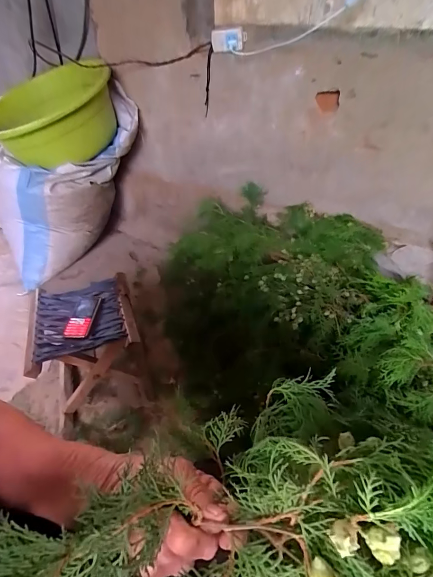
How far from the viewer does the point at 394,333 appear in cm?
67.5

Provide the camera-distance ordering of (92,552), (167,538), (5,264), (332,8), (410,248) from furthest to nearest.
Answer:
(5,264)
(410,248)
(332,8)
(167,538)
(92,552)

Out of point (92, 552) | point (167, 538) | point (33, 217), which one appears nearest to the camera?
point (92, 552)

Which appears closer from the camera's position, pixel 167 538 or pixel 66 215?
pixel 167 538

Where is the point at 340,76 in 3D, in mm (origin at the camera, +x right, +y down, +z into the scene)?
(343, -585, 927)

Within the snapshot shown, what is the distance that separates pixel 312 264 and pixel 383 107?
503 mm

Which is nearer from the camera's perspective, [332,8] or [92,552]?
[92,552]

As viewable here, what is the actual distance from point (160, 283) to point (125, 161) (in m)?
0.525

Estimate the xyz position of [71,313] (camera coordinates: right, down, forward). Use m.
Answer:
(-0.342, 0.060, 0.795)

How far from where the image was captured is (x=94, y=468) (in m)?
0.286

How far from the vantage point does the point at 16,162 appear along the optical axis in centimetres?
106.0

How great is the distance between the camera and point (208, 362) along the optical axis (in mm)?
911

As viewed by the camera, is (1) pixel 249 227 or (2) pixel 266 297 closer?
(2) pixel 266 297

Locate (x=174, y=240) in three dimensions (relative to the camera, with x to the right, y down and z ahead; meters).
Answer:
(-0.165, -0.187, 1.306)

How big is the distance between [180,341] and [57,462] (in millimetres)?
728

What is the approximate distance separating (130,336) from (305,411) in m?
0.479

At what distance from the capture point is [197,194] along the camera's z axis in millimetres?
1227

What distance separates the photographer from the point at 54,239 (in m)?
1.149

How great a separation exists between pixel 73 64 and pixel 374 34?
0.881 meters

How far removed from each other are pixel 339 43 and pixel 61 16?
0.841m

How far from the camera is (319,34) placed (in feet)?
2.761

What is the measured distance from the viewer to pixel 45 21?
3.552 ft

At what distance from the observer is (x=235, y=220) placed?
980 millimetres
